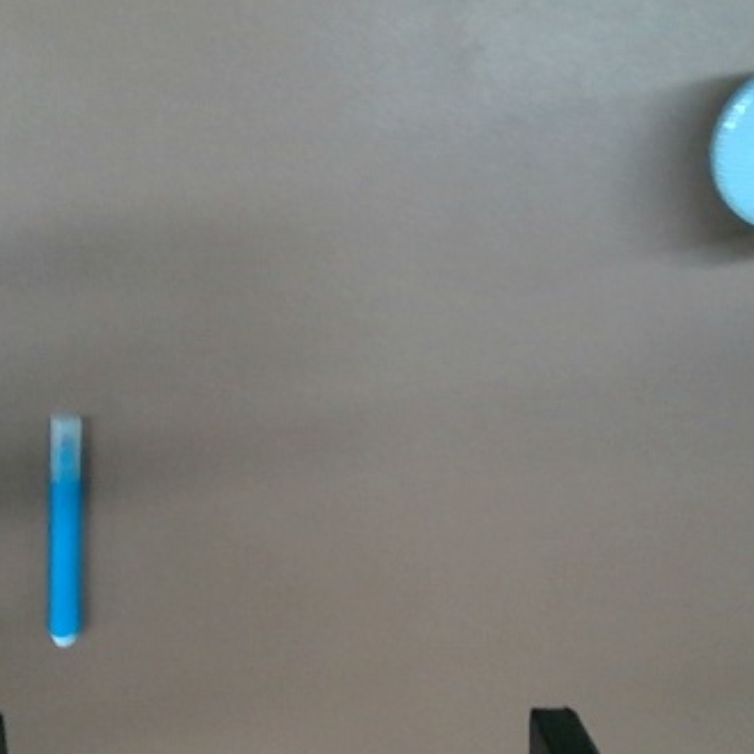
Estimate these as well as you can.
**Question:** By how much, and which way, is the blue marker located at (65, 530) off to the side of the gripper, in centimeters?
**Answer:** left: 12.8

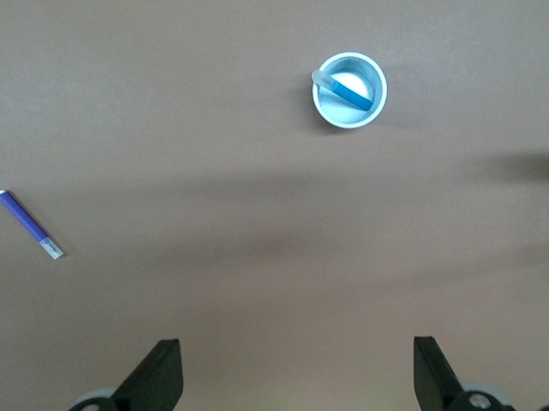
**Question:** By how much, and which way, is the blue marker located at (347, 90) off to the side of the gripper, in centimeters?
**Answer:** right: 4.6

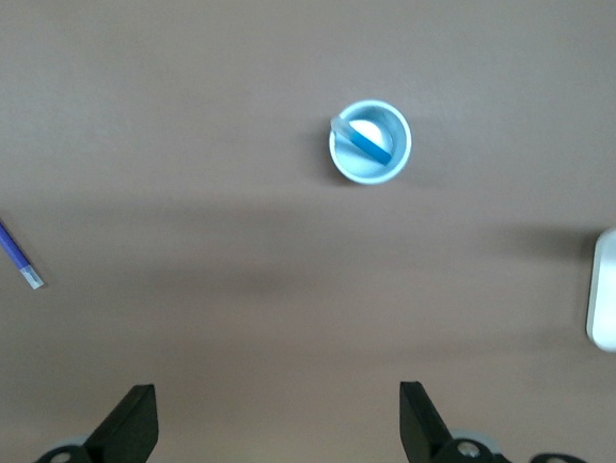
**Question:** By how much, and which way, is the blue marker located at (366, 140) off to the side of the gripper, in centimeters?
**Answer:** right: 8.9

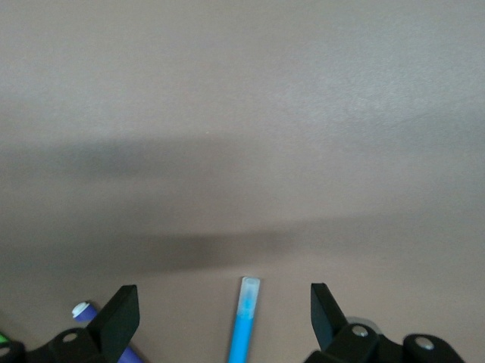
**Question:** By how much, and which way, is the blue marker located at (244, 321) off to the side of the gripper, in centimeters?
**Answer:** right: 1.2

